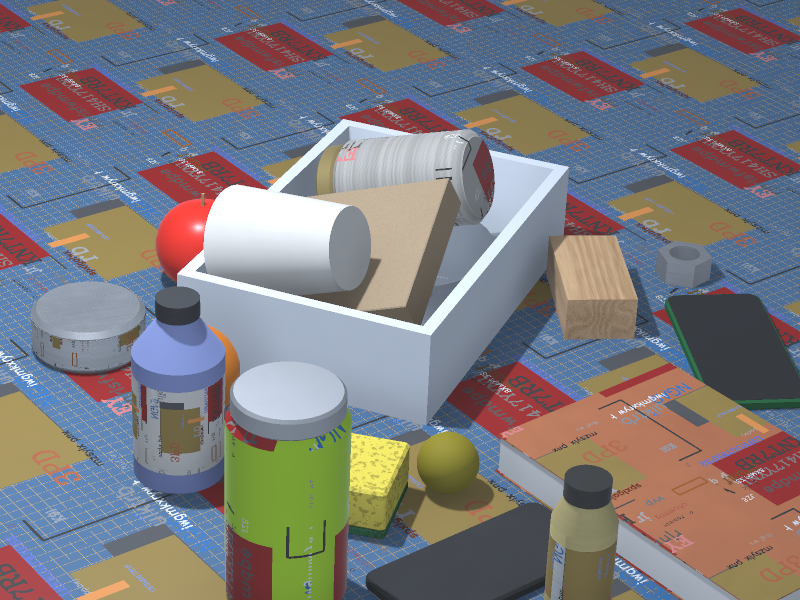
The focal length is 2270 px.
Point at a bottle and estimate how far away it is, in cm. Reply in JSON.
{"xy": [178, 397], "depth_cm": 150.5}
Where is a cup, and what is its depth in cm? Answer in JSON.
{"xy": [286, 241], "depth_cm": 162.8}
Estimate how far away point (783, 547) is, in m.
1.462
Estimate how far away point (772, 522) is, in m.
1.486
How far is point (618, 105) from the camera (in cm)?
212.5
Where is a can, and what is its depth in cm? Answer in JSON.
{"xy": [87, 326], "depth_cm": 166.4}
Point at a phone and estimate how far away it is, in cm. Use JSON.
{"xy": [735, 349], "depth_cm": 172.4}
